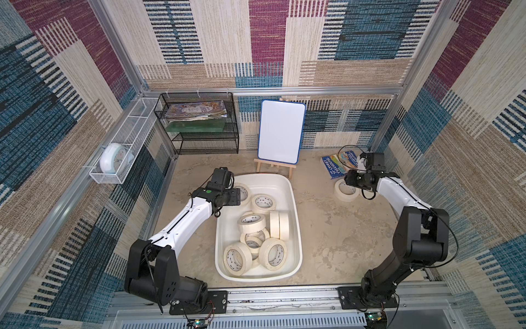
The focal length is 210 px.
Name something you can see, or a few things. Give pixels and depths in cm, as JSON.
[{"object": "black wire mesh shelf", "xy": [206, 123], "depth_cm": 106.0}, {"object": "tape roll", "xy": [236, 261], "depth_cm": 83.2}, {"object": "green book on shelf", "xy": [180, 125], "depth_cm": 101.2}, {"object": "colourful book on shelf", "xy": [179, 111], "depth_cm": 85.7}, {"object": "small wooden easel", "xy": [291, 166], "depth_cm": 105.4}, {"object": "flat tape roll", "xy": [252, 223], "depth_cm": 81.5}]
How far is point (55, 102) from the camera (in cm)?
56.8
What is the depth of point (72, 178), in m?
0.613
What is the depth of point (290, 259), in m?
0.835
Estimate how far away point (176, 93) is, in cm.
94.2
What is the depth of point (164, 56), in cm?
85.3
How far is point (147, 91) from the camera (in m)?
0.942
